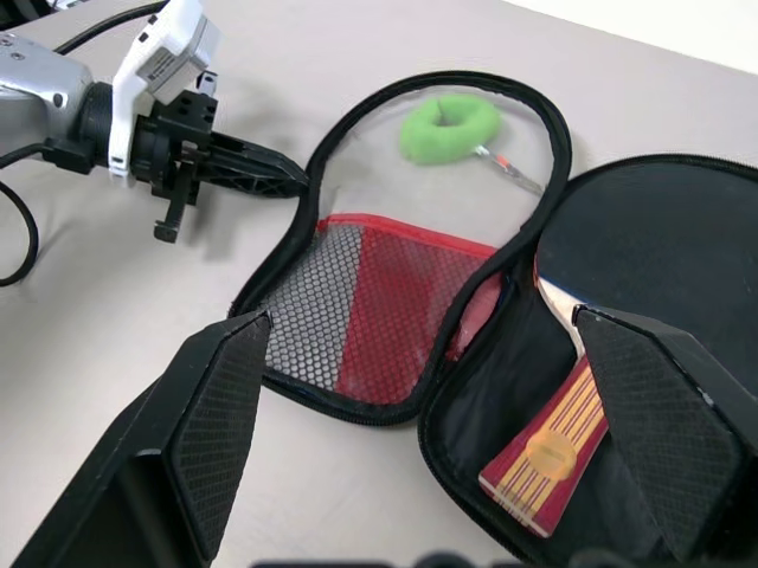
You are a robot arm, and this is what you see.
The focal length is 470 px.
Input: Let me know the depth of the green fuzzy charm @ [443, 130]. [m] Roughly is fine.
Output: 0.34 m
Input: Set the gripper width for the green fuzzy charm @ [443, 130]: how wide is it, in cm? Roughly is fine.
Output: 8 cm
